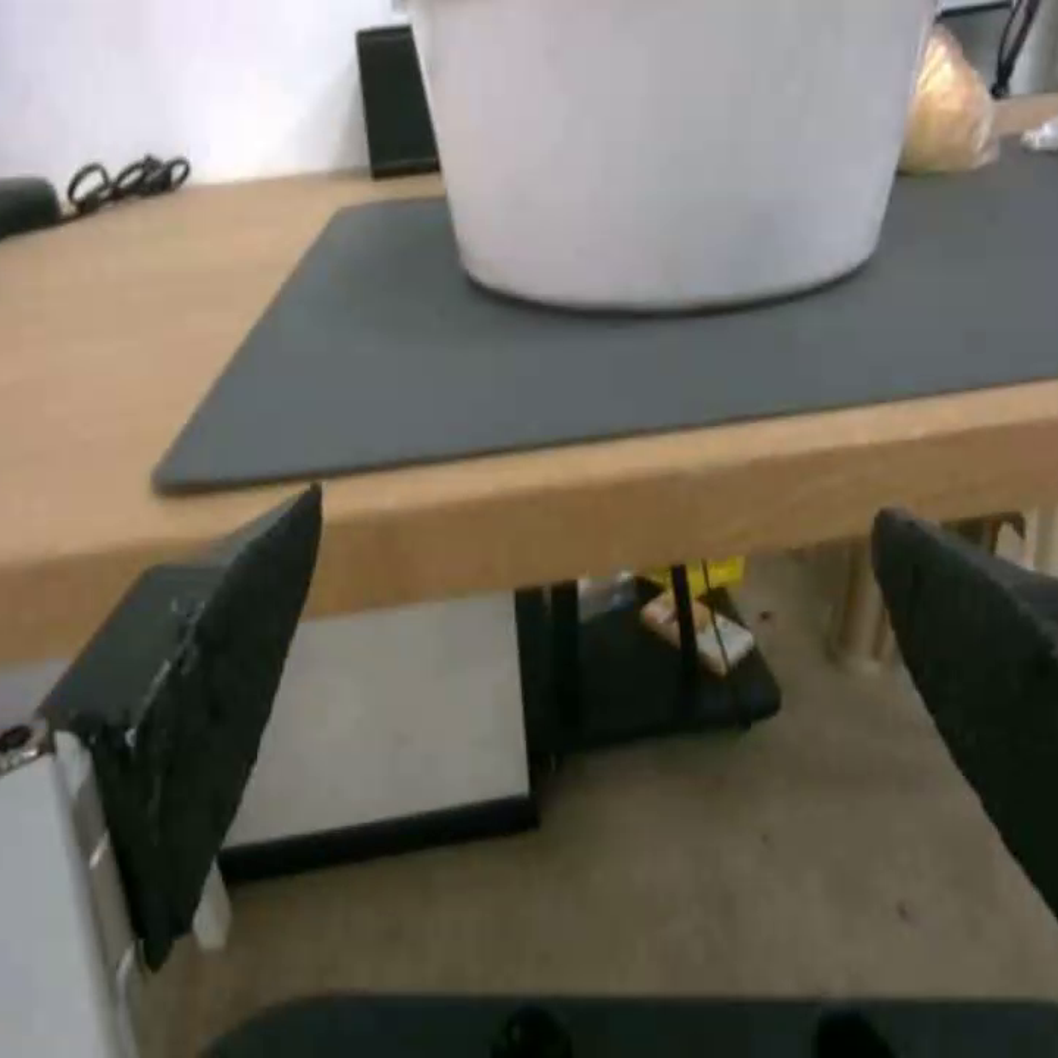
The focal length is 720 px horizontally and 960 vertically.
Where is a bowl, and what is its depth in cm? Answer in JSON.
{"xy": [670, 147], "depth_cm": 23.9}
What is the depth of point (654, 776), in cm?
118.4
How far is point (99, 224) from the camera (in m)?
0.58
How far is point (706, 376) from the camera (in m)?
0.22
